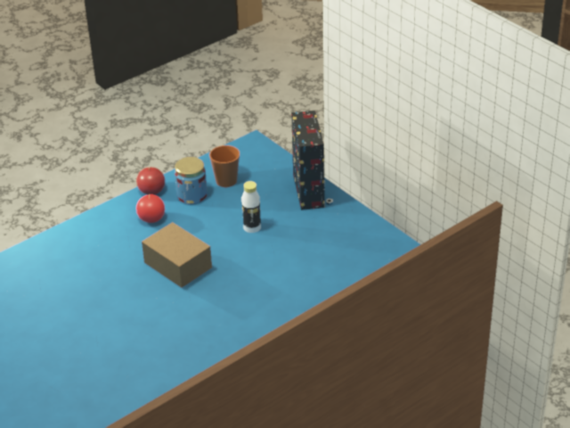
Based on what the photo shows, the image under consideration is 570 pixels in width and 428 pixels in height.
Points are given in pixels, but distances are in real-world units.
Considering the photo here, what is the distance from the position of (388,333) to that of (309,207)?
564 mm

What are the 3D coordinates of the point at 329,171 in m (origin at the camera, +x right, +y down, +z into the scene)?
(0.134, -0.126, 3.788)

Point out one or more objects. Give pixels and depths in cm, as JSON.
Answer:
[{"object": "box", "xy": [308, 160], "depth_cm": 312.7}, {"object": "cup", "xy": [225, 165], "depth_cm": 324.9}]

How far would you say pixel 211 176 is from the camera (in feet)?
10.971

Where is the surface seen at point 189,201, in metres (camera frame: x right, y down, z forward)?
(-0.245, -0.031, 3.243)

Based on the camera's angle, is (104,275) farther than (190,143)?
No

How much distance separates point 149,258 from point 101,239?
17.3cm

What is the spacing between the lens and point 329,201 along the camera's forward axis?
127.74 inches

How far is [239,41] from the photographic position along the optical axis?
5.688m

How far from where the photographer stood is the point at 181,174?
3.199 m

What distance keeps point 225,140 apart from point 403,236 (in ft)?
6.755

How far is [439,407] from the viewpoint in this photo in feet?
10.055

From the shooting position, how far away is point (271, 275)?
302.9cm

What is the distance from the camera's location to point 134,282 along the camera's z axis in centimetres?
302.4

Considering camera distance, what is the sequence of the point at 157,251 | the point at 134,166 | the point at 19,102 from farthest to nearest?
the point at 19,102 > the point at 134,166 > the point at 157,251

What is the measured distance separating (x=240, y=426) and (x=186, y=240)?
0.613m

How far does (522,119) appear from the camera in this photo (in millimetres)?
3011
